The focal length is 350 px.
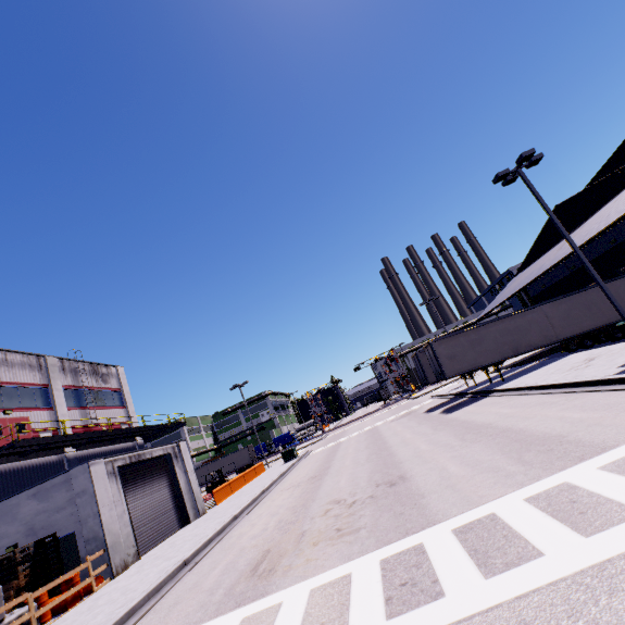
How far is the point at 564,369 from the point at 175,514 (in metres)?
22.5

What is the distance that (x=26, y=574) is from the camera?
13.7 meters

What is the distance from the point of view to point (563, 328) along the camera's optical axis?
23.1 meters

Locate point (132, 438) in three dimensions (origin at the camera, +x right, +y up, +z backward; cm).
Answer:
(-1640, -1153, -3118)

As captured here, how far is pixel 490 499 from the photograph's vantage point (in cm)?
682

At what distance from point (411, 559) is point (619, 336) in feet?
89.2

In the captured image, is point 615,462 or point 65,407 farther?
point 65,407

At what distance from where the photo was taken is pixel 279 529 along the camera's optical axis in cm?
1147

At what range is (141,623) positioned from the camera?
8.39 m

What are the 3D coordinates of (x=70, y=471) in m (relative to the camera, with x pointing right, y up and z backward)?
(-10.90, -7.17, -15.36)

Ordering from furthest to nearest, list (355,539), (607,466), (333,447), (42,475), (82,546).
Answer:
(333,447) > (42,475) > (82,546) > (355,539) > (607,466)

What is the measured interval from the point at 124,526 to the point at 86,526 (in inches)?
69.8

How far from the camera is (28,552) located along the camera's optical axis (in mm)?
13308

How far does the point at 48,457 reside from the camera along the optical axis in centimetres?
2278

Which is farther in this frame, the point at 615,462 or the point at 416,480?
the point at 416,480

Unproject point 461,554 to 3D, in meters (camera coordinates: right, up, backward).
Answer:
(2.31, -3.77, -5.33)

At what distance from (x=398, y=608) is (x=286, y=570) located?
156 inches

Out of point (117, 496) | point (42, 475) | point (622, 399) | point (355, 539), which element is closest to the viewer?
point (355, 539)

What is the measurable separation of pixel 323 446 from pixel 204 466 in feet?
91.8

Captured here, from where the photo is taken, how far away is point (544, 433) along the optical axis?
31.1 ft

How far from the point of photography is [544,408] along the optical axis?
12.2m

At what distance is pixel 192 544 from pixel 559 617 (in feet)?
47.6
